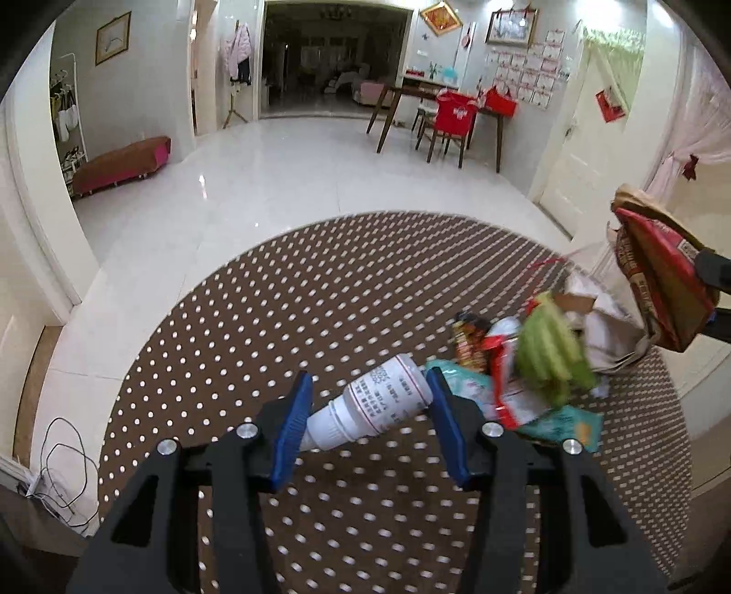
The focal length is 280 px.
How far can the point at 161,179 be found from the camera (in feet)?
6.044

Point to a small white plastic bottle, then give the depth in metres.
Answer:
(370, 409), 0.106 metres

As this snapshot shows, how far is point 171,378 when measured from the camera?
14.8cm

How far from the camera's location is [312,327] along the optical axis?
19.0cm

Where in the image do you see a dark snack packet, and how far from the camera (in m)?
[468, 338], 0.185 m

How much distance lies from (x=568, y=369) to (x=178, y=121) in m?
3.262

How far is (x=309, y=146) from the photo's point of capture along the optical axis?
2.478 meters

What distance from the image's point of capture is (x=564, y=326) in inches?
5.53

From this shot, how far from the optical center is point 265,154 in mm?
2247

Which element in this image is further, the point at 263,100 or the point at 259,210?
the point at 263,100

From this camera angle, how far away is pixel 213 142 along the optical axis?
8.270 feet

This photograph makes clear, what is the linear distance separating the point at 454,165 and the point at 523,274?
2879mm

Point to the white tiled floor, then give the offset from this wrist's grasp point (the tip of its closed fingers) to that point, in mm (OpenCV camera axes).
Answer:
(293, 192), offset (-503, -799, 1619)

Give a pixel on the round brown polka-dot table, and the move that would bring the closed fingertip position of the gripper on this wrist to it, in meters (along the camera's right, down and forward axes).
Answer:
(283, 311), offset (-0.060, -0.031, 0.066)

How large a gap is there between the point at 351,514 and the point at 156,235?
6.006 feet

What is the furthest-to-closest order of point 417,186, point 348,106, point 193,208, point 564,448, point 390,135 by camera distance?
point 348,106
point 390,135
point 417,186
point 193,208
point 564,448

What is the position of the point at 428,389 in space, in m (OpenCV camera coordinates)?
(0.024, 0.033, 0.107)

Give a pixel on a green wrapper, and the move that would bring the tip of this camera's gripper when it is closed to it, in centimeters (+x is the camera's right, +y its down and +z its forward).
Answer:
(568, 425), offset (14.2, 5.0, 1.8)

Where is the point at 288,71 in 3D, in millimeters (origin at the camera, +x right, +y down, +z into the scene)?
(-1401, -4180, 3566)

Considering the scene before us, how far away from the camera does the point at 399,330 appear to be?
0.196 metres

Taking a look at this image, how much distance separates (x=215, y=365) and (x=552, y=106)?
311.3cm

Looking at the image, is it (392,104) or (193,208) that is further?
(392,104)
